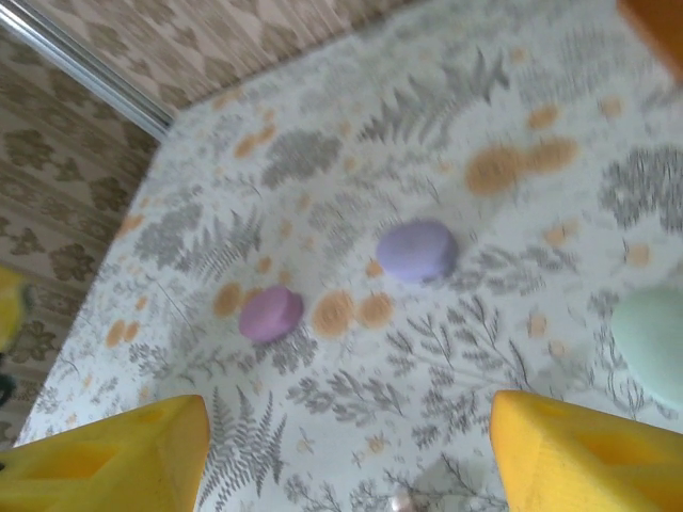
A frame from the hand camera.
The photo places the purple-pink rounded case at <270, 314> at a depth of 35.8 centimeters.
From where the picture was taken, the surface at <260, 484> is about 31.7 centimeters away.
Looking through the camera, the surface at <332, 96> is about 50.8 centimeters away.
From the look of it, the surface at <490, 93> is 36.4 centimeters from the camera.
